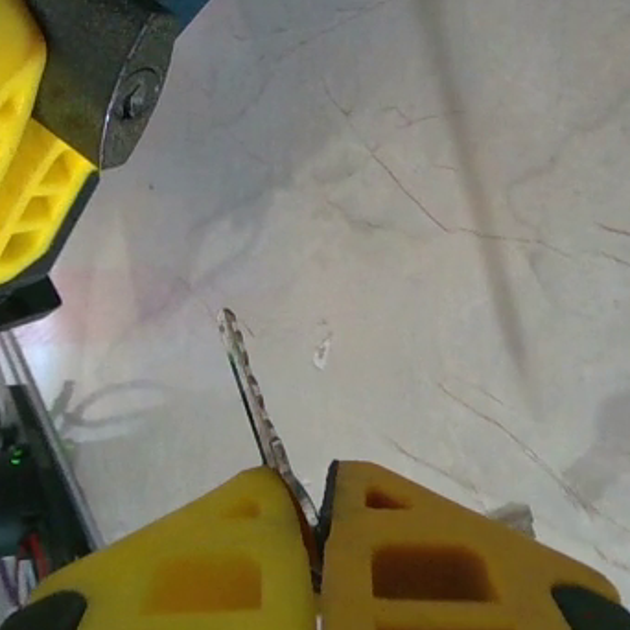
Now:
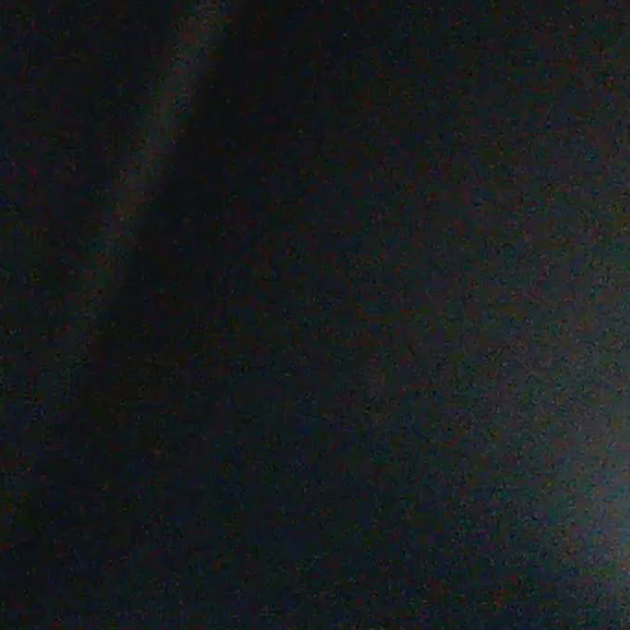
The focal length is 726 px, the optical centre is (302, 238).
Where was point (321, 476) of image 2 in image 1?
on the gripper
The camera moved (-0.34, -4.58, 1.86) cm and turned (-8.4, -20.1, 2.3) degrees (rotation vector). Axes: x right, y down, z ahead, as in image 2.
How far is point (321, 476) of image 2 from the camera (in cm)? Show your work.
Match in image 1: it moves with the camera, so can't triangulate
Estimated depth ≈ 5.2 cm
